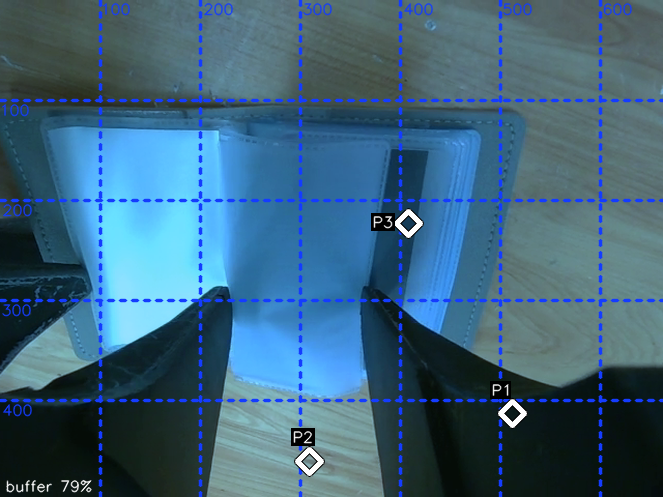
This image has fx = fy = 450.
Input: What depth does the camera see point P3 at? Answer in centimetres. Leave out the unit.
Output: 13.7
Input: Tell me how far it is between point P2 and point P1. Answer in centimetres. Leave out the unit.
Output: 19.5
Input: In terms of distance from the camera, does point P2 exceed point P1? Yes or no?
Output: Yes.
